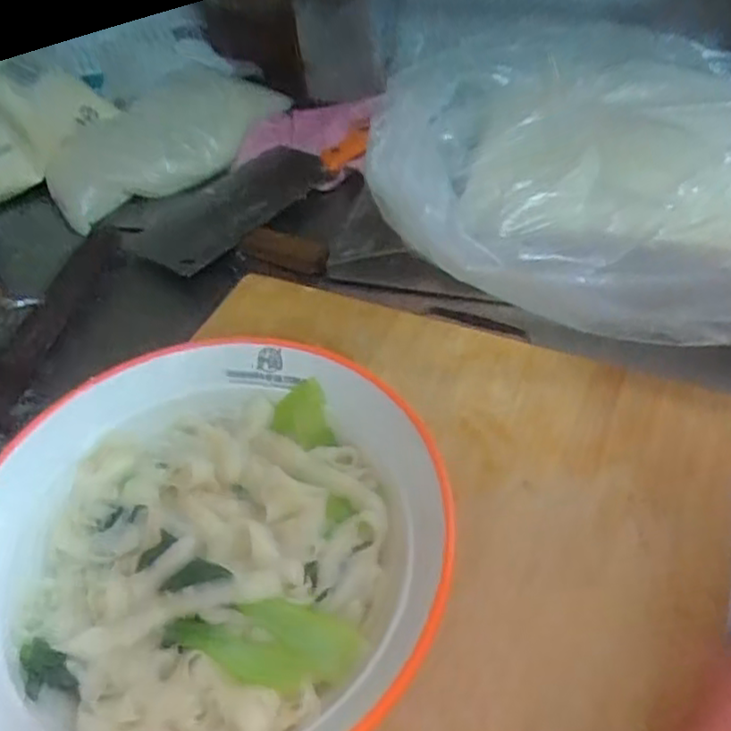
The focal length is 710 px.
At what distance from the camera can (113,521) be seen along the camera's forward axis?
0.341m

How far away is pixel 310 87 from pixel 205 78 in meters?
0.222

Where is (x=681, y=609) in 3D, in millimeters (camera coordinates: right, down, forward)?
(156, 120, 350)

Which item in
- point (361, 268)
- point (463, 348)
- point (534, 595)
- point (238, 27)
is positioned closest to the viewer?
point (534, 595)

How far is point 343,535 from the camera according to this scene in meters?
0.328

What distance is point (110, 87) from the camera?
2.276 feet

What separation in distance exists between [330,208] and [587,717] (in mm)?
440

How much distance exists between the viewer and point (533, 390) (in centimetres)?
44.2

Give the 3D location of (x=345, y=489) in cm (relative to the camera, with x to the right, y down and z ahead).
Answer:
(-1.0, 6.0, 34.3)

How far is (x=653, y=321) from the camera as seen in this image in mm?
441

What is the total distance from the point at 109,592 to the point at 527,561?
21.0 centimetres

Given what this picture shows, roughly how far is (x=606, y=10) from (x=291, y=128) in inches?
11.91

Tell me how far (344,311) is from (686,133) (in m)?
0.255

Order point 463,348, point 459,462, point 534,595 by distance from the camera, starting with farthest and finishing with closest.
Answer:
point 463,348, point 459,462, point 534,595

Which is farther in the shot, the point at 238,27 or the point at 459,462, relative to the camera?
the point at 238,27

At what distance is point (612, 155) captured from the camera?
47.2 cm

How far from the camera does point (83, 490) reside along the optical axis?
356mm

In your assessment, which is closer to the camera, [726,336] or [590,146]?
[726,336]

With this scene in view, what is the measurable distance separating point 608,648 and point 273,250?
38.6 cm

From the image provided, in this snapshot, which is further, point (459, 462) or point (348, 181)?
point (348, 181)

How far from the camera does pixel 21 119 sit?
2.048 ft

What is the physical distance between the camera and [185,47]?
2.163ft

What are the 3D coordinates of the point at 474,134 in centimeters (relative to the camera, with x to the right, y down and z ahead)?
(8.5, -18.0, 55.2)
